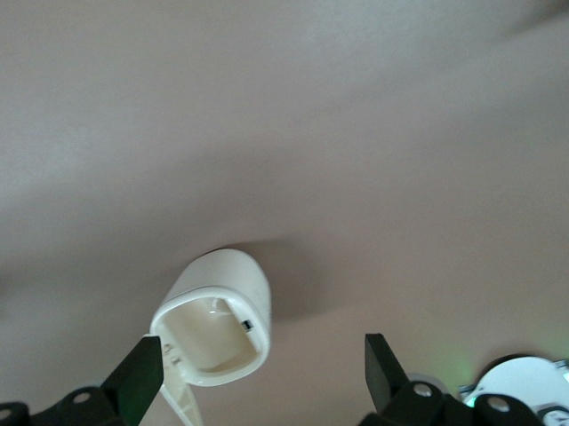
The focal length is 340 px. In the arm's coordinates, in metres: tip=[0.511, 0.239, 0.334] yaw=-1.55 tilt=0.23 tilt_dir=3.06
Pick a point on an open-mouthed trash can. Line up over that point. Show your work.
Open-mouthed trash can: pixel (232, 287)
Spot straight below the gripper: (287, 167)
Error right in the image ≈ -0.063 m
Error up in the image ≈ -0.112 m
Image right, in the arm's axes = (cos(yaw), sin(yaw)) = (cos(-1.55), sin(-1.55)) = (0.021, -1.000)
Image up, in the arm's axes = (-sin(yaw), cos(yaw)) = (1.000, 0.021)
Move = error right · image right + error up · image up = -0.063 · (0.021, -1.000) + (-0.112) · (1.000, 0.021) = (-0.113, 0.061) m
Goal = tip + move = (0.511, 0.239) + (-0.113, 0.061) = (0.398, 0.300) m
Length of the move = √((-0.113)² + 0.061²) = 0.128 m
Already lined up (within 0.02 m)? 0.128 ≥ 0.02, so no
